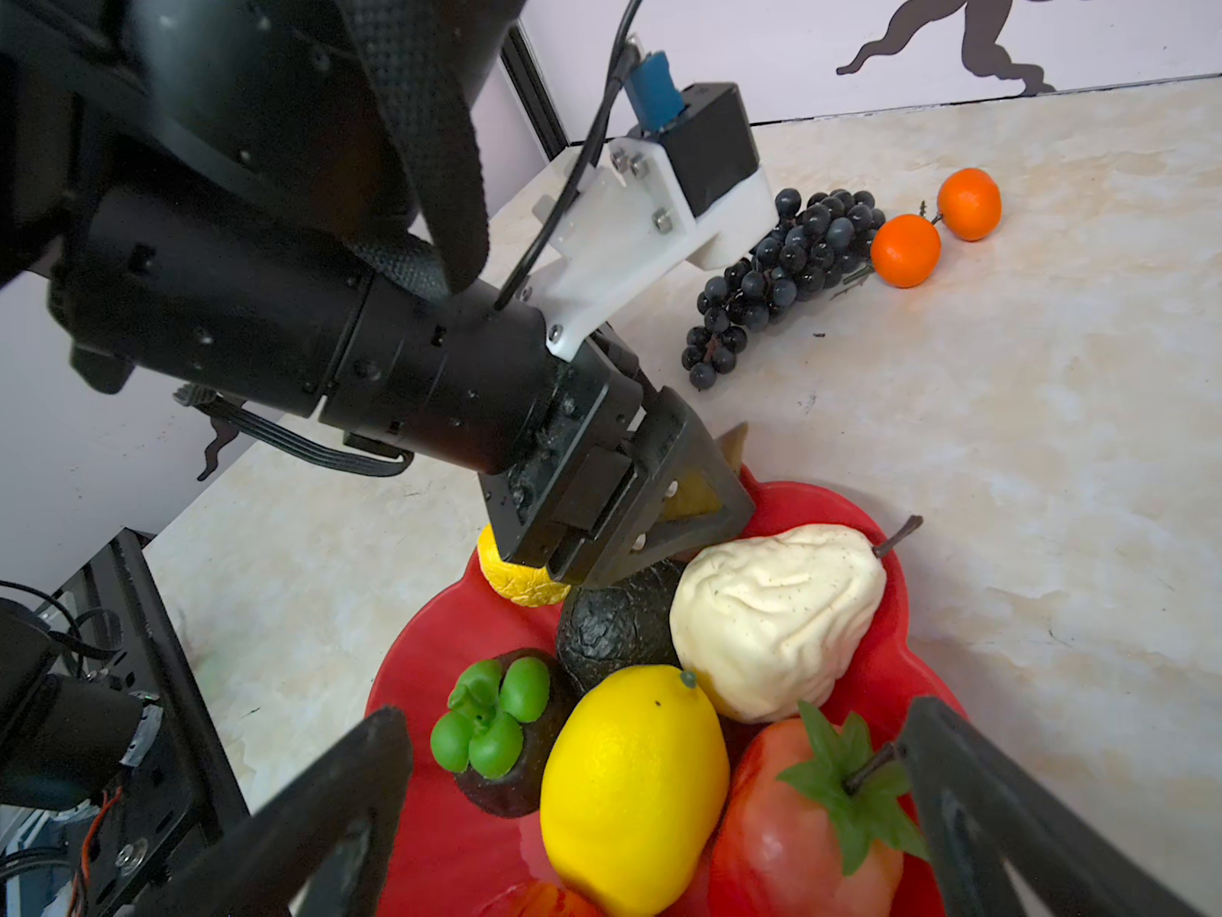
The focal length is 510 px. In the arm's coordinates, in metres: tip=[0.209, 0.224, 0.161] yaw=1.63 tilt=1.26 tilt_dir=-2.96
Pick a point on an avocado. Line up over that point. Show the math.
Avocado: pixel (616, 619)
Spot straight below the gripper: (763, 830)
Error right in the image ≈ -0.056 m
Error up in the image ≈ 0.074 m
Image right, in the arm's axes = (cos(yaw), sin(yaw)) = (cos(1.63), sin(1.63)) = (-0.059, 0.998)
Image up, in the arm's axes = (-sin(yaw), cos(yaw)) = (-0.998, -0.059)
Move = error right × image right + error up × image up = -0.056 × (-0.059, 0.998) + 0.074 × (-0.998, -0.059) = (-0.071, -0.060) m
Target = tip + move = (0.209, 0.224) + (-0.071, -0.060) = (0.138, 0.164) m
Distance to move = √((-0.071)² + (-0.060)²) = 0.093 m
Lined up already (within 0.02 m)? 0.093 ≥ 0.02, so no
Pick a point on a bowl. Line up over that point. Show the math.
Bowl: pixel (463, 854)
Spot straight below the gripper: (763, 830)
Error right in the image ≈ -0.142 m
Error up in the image ≈ 0.006 m (measured in the arm's xy plane; from this camera angle, the point appears below the landing spot)
Image right, in the arm's axes = (cos(yaw), sin(yaw)) = (cos(1.63), sin(1.63)) = (-0.059, 0.998)
Image up, in the arm's axes = (-sin(yaw), cos(yaw)) = (-0.998, -0.059)
Move = error right × image right + error up × image up = -0.142 × (-0.059, 0.998) + 0.006 × (-0.998, -0.059) = (0.002, -0.142) m
Target = tip + move = (0.209, 0.224) + (0.002, -0.142) = (0.211, 0.082) m
Distance to move = √(0.002² + (-0.142)²) = 0.142 m
Lined up already (within 0.02 m)? 0.142 ≥ 0.02, so no
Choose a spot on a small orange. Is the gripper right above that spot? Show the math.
Small orange: pixel (968, 202)
Spot straight below the gripper: (763, 830)
Error right in the image ≈ 0.176 m
Error up in the image ≈ 0.309 m
Image right, in the arm's axes = (cos(yaw), sin(yaw)) = (cos(1.63), sin(1.63)) = (-0.059, 0.998)
Image up, in the arm's axes = (-sin(yaw), cos(yaw)) = (-0.998, -0.059)
Move = error right × image right + error up × image up = 0.176 × (-0.059, 0.998) + 0.309 × (-0.998, -0.059) = (-0.319, 0.157) m
Target = tip + move = (0.209, 0.224) + (-0.319, 0.157) = (-0.110, 0.381) m
Distance to move = √((-0.319)² + 0.157²) = 0.356 m
Lined up (within 0.02 m)? 0.356 ≥ 0.02, so no
